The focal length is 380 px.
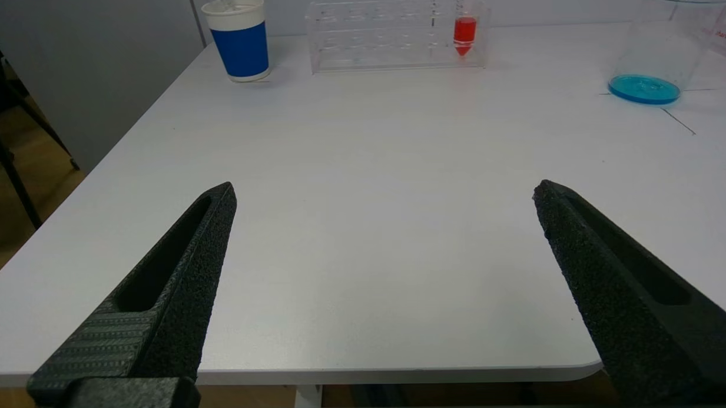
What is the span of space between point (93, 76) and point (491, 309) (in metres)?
0.92

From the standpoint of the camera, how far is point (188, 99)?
487 mm

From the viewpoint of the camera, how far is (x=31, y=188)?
5.426ft

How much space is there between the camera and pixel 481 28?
0.51 m

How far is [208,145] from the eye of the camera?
40.0 cm

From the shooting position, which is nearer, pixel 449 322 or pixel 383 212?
pixel 449 322

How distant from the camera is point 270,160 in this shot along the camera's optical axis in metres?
0.37

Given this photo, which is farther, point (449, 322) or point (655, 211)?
point (655, 211)

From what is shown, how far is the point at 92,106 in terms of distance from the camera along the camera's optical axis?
850 millimetres

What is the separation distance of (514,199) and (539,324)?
0.384ft

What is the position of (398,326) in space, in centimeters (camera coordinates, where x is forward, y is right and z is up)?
(23.2, 2.2, -7.5)

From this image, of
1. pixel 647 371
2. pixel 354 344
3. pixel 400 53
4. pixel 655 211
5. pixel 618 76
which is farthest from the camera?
pixel 400 53

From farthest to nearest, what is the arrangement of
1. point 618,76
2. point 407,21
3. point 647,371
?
1. point 407,21
2. point 618,76
3. point 647,371

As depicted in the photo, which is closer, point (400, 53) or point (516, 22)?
point (400, 53)

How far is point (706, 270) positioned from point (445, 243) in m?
0.17

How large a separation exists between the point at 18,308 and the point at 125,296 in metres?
0.26

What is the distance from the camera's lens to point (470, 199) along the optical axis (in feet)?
1.04

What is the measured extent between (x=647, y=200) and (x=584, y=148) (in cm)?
8.1

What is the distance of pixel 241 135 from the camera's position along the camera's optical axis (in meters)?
0.41

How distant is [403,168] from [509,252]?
0.13 m

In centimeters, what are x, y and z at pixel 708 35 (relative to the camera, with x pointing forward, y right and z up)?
(37.7, 34.3, 16.7)

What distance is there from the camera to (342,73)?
53.2 centimetres

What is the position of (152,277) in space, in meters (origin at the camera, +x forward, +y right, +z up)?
(0.084, -0.047, -0.016)
